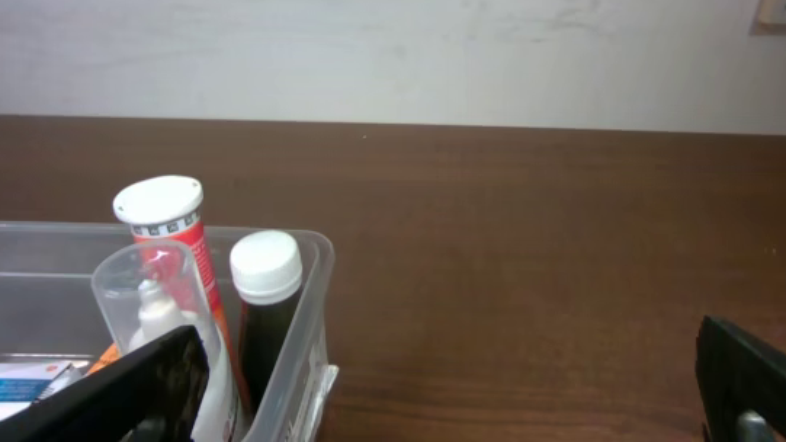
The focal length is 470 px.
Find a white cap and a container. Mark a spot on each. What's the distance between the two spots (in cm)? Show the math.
White cap: at (266, 266), depth ≈ 20.3 cm
Container: at (37, 319), depth ≈ 30.7 cm
Offset in the image plane ≈ 19.7 cm
Depth offset = 30.7 − 20.3 = 10.4 cm
Distance = √(offset in the image plane² + depth offset²) = √(19.7² + 10.4²) = 22.3 cm
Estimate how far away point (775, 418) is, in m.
0.066
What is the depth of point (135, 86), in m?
0.632
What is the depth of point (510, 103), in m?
0.634
